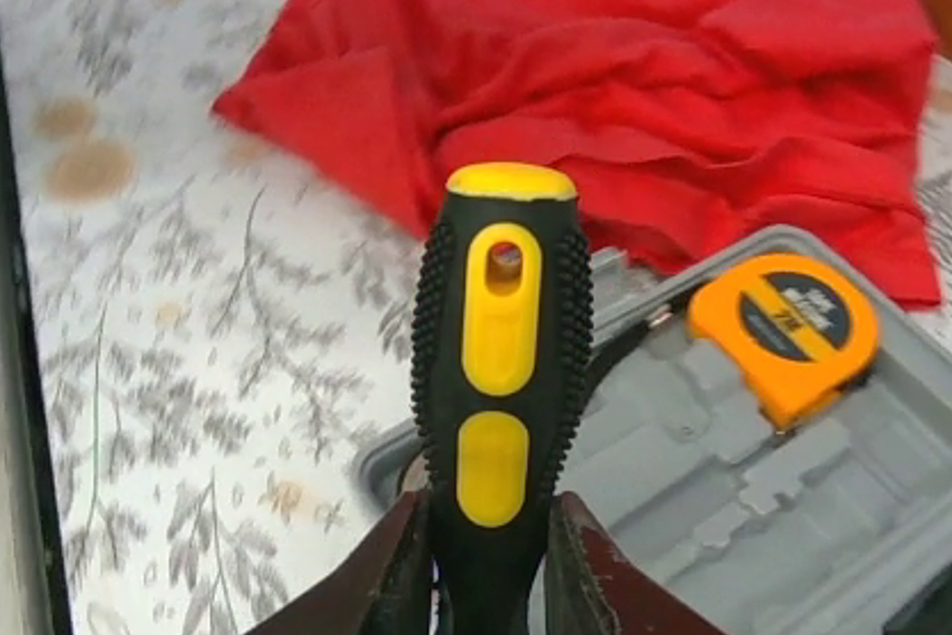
Measured horizontally, which side edge of the photo is a shorter distance from the tape measure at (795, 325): right or left?
(A) left
(B) right
Answer: B
Hooking the tape measure and towing it leftward across the picture would take it which way, away from the centre or toward the centre?
(A) away from the centre
(B) toward the centre
Answer: B
For the slowest grab of the case at (800, 535), should the gripper parked at the left or right edge of the picture be used?
(A) right
(B) left
Answer: B
